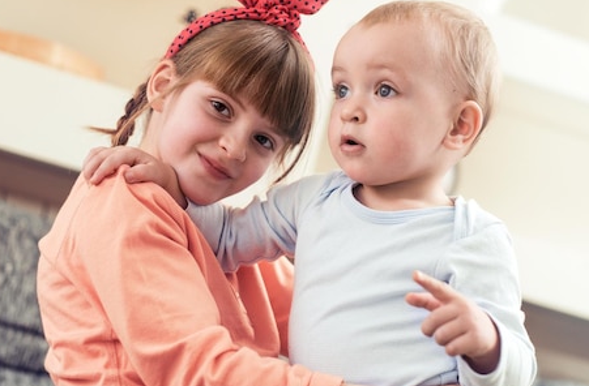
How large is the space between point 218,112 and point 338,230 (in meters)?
0.20

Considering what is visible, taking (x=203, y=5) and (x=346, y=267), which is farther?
(x=203, y=5)

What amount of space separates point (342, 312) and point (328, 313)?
0.02 m

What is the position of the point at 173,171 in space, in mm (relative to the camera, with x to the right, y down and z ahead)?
(-144, -26, 1110)

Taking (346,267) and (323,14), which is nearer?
(346,267)

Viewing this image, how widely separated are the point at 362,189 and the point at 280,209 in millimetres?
111

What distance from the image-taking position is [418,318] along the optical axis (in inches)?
38.0

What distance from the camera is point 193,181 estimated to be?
3.62 ft

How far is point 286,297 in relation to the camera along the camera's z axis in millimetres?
1282

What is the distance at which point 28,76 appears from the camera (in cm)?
204

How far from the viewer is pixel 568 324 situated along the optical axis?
264cm

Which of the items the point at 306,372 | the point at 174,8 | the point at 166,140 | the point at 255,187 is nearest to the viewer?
the point at 306,372

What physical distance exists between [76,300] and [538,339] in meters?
1.86

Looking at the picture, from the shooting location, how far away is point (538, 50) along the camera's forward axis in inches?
91.3

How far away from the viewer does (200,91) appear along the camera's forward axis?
3.64 feet

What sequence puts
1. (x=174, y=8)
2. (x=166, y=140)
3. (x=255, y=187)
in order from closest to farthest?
(x=166, y=140) < (x=255, y=187) < (x=174, y=8)

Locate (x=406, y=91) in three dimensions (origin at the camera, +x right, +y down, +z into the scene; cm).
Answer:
(12, -11, 101)

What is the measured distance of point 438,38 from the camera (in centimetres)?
101

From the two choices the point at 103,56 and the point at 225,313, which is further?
the point at 103,56

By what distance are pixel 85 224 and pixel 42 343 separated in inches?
34.6

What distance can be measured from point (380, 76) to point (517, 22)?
141cm

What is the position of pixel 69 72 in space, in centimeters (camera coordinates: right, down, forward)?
(-51, -27, 210)

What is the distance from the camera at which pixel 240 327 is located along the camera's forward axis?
3.62 ft
